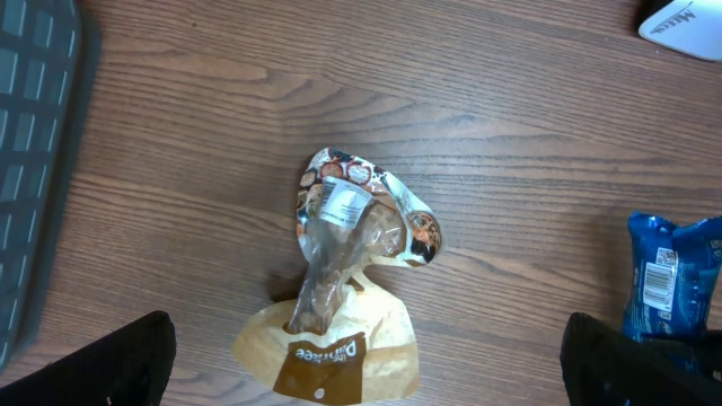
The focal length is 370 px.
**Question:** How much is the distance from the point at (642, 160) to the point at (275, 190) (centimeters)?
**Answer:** 33.4 centimeters

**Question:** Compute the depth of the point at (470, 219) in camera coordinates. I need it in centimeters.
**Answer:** 33.3 centimeters

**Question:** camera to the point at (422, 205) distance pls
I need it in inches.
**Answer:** 11.9 inches

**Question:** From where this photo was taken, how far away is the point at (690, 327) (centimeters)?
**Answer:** 25.7 centimeters

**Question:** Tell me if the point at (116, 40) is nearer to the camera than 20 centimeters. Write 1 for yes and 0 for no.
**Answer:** 0

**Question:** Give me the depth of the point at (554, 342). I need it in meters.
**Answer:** 0.344 meters

